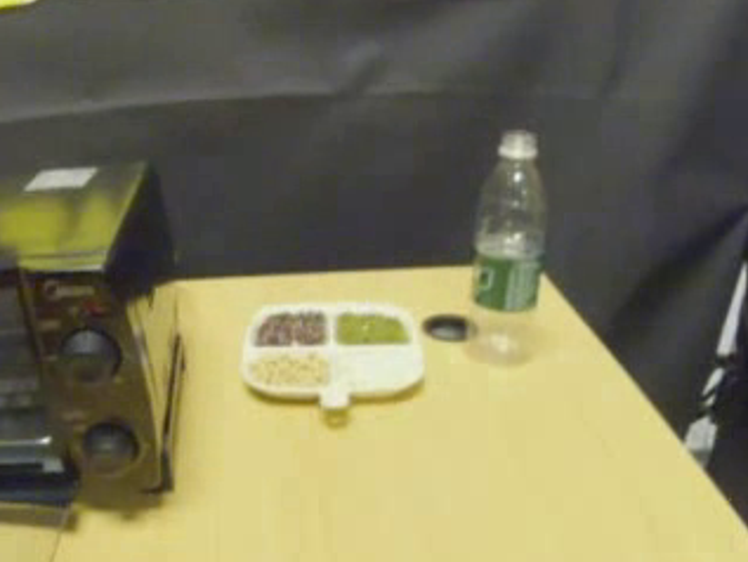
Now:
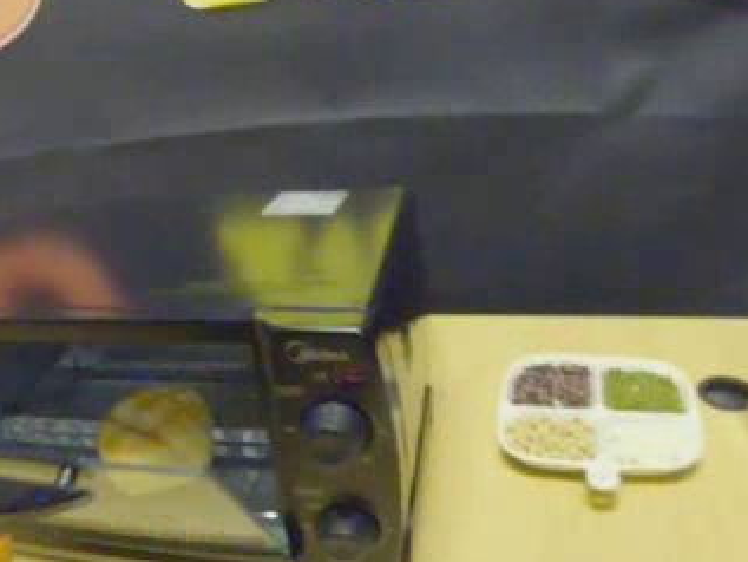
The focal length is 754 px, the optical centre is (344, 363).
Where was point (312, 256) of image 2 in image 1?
[72, 230]
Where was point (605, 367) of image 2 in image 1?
[338, 312]
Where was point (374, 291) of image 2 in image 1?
[117, 237]
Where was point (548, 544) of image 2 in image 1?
[291, 459]
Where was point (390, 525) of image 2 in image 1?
[148, 444]
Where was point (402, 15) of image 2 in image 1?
[156, 11]
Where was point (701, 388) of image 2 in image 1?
[425, 324]
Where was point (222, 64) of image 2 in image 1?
out of view
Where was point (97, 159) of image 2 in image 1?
out of view
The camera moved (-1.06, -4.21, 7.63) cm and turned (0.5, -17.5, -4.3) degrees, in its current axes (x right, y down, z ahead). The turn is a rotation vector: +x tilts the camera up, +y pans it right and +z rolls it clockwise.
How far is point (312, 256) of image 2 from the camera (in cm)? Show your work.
Match in image 1: (72, 230)
Lens distortion: too large to triangulate
Estimated depth: about 42.8 cm
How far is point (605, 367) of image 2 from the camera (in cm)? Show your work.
Match in image 1: (338, 312)
Lens distortion: too large to triangulate
Estimated depth: about 59.2 cm
